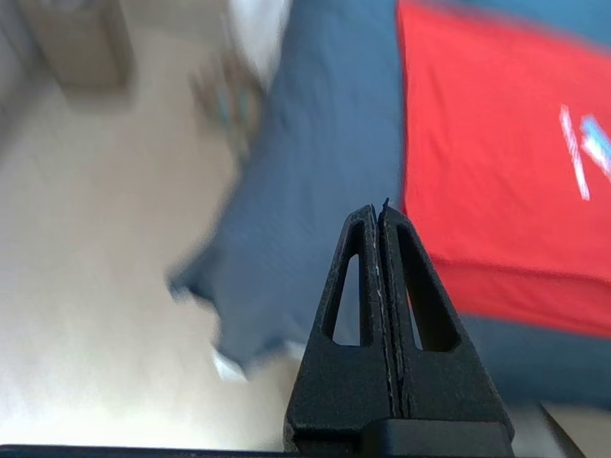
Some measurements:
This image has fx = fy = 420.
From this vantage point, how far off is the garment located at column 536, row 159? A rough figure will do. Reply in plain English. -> It's about 18 in away.
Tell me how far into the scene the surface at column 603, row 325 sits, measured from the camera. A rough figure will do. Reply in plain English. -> Roughly 15 in from the viewpoint.
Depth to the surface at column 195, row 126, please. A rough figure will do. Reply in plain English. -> The surface at column 195, row 126 sits about 49 in away.
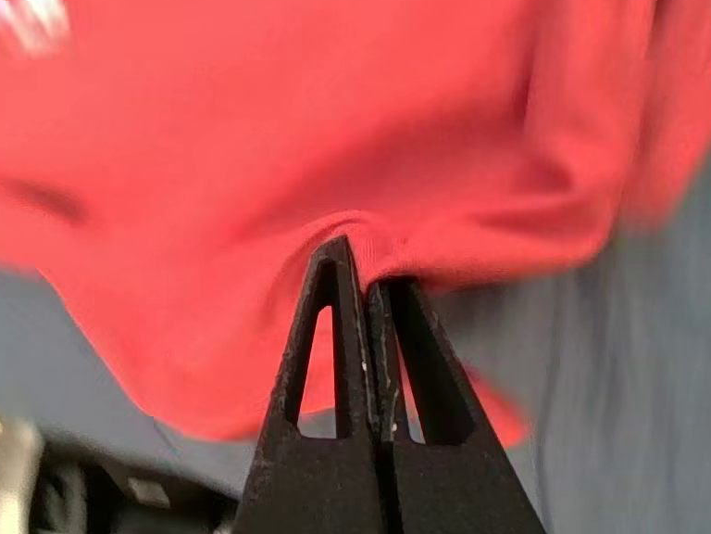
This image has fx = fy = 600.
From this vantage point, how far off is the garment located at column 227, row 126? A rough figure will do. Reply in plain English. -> It's about 7 in away.
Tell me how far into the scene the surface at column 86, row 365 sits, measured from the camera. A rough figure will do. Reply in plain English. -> Roughly 9 in from the viewpoint.
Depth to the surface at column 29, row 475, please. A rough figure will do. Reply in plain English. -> The surface at column 29, row 475 sits about 25 in away.
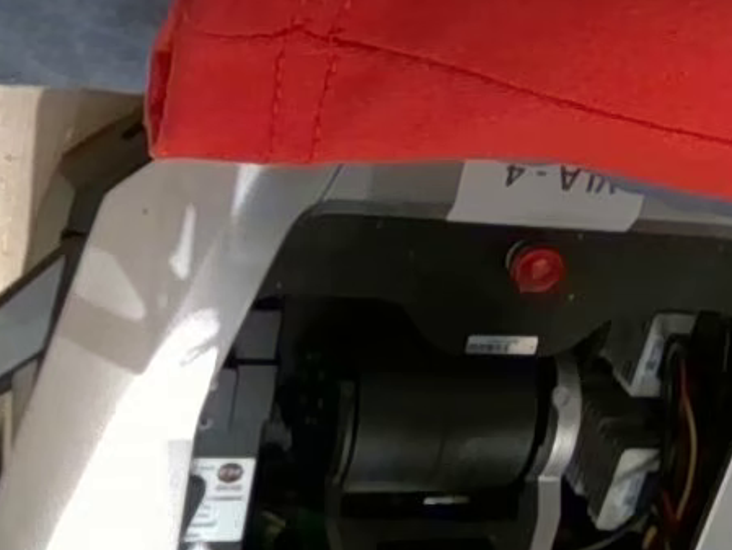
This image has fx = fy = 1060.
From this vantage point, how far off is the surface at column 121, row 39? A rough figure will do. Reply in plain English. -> It's about 6 in away.
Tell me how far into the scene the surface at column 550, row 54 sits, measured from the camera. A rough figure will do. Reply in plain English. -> Roughly 6 in from the viewpoint.
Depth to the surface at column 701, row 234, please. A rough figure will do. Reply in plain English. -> The surface at column 701, row 234 sits about 22 in away.
